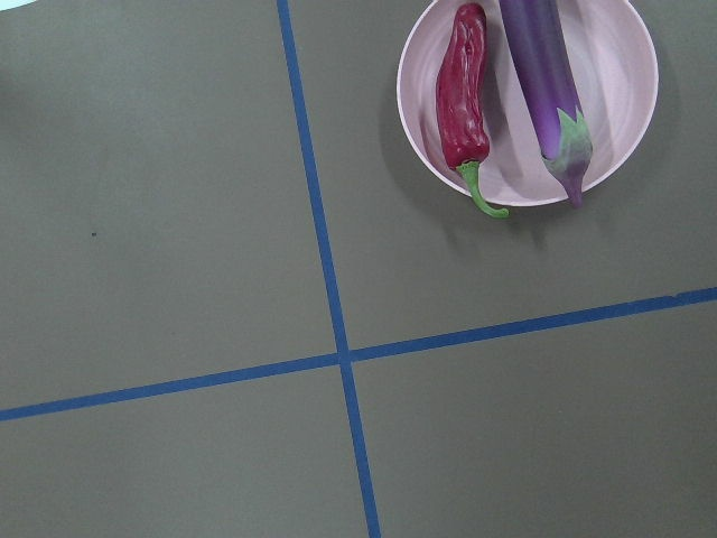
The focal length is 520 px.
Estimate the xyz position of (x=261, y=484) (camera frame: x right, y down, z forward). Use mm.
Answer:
(-85, 186, 454)

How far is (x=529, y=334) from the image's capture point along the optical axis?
1.395ft

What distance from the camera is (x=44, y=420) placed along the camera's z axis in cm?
49.1

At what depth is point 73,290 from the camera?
0.49 metres

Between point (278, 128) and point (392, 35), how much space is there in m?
0.13

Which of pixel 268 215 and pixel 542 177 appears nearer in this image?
pixel 542 177

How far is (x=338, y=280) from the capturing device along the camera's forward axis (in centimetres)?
45.4

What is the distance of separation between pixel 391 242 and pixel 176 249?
0.20m

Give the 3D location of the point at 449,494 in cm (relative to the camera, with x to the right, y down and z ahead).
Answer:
(7.5, 18.4, 42.8)

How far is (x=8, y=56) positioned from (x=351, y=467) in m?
0.53

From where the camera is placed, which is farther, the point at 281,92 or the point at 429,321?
the point at 281,92

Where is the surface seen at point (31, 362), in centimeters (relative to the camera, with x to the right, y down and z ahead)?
(-31.3, 8.7, 49.7)

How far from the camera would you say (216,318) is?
0.47m

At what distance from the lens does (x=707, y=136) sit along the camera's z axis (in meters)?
0.41

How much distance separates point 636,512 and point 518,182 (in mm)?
277

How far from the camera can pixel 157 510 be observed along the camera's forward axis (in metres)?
0.47

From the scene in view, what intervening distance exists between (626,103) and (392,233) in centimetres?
21.3

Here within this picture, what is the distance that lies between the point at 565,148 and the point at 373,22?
0.680 feet

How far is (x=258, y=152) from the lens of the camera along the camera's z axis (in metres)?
0.47

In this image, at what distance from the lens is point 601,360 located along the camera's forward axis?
415 millimetres

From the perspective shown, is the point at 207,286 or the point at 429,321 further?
the point at 207,286
